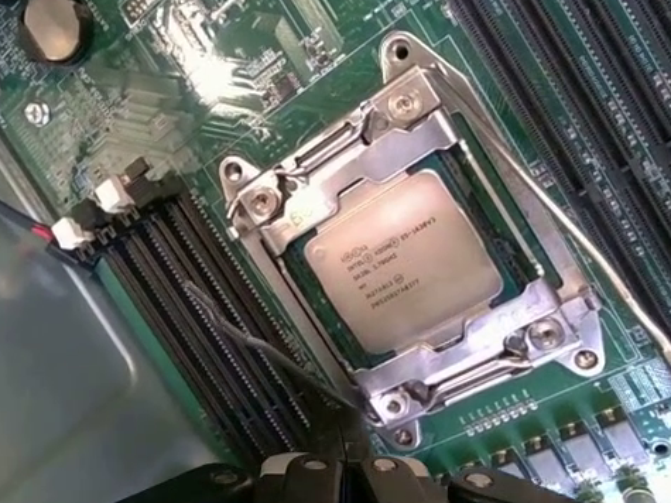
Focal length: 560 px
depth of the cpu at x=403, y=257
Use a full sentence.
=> The depth at the cpu at x=403, y=257 is 0.150 m.
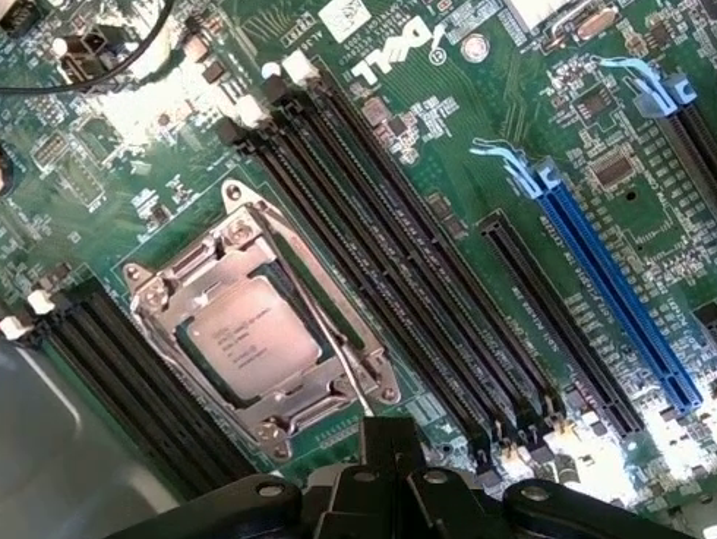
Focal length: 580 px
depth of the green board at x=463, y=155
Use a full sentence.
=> The depth at the green board at x=463, y=155 is 0.189 m.
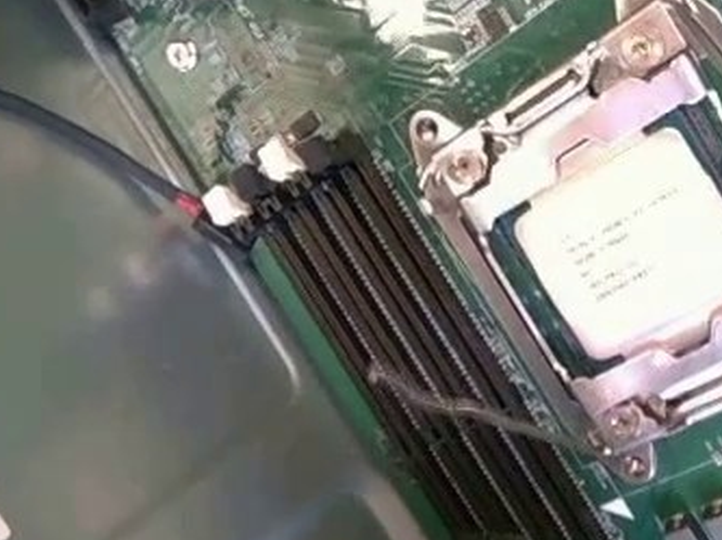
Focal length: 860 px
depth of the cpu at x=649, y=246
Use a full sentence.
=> The depth at the cpu at x=649, y=246 is 0.180 m.
